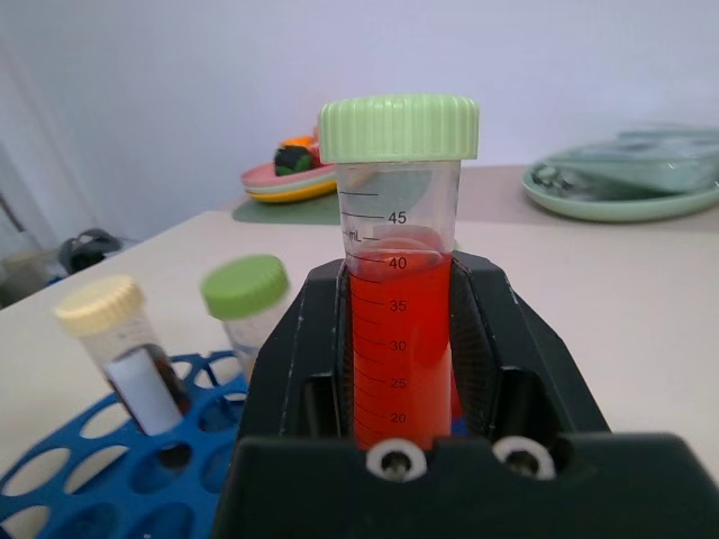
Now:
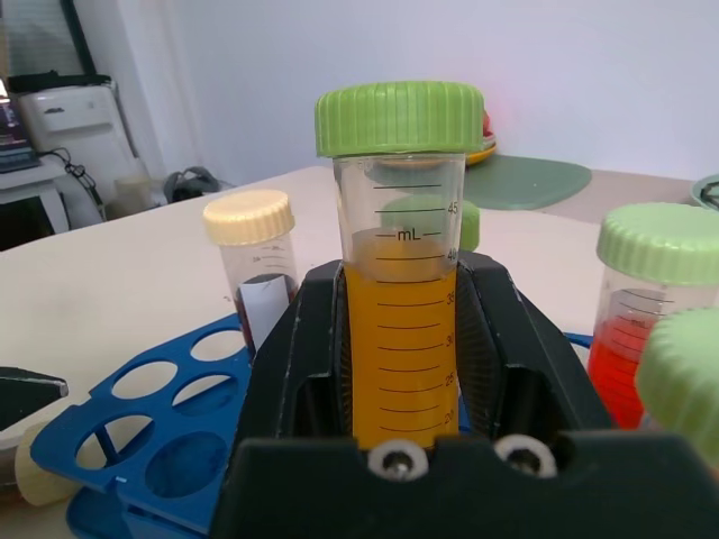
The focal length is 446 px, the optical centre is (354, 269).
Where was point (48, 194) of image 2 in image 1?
out of view
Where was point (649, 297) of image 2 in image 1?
hidden
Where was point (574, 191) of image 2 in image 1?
hidden
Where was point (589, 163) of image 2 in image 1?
hidden
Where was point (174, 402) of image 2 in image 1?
[71, 485]
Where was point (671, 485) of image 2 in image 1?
on the gripper
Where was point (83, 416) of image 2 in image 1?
out of view
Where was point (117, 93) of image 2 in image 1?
out of view
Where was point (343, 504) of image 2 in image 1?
on the gripper
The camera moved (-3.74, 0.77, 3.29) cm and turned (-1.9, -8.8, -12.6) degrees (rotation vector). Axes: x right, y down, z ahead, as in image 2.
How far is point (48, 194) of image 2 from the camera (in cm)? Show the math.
Match in image 1: out of view, so can't triangulate
Depth ≈ 112.6 cm
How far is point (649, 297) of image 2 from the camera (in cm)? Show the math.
Match in image 1: hidden, so can't triangulate
Depth ≈ 12.3 cm
